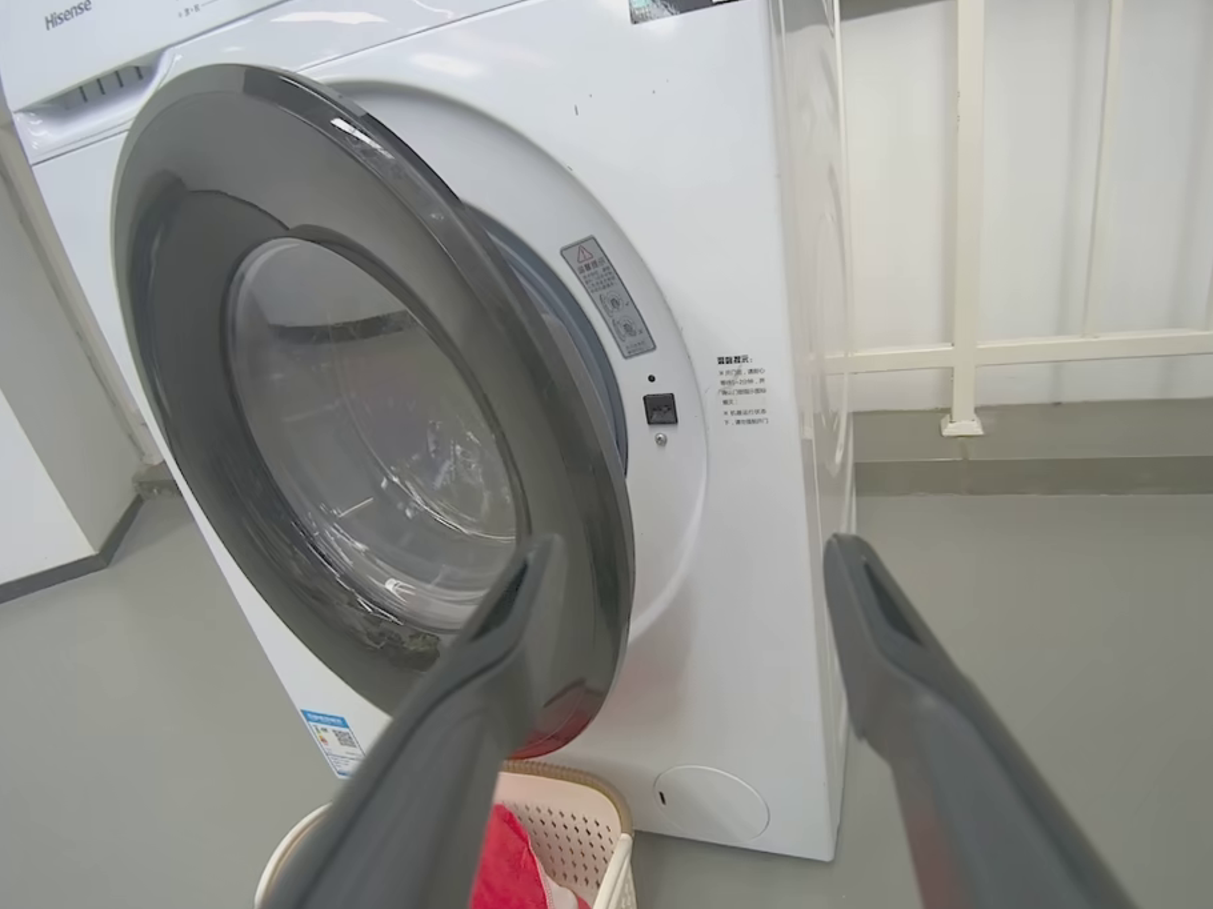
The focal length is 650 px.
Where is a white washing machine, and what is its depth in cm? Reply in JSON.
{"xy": [457, 252], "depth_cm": 29.1}
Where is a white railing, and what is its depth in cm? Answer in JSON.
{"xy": [1199, 343], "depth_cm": 103.4}
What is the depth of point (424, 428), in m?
0.525
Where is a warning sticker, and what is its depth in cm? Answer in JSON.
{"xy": [583, 256], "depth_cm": 41.0}
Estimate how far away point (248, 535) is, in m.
0.551
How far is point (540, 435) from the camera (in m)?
0.313
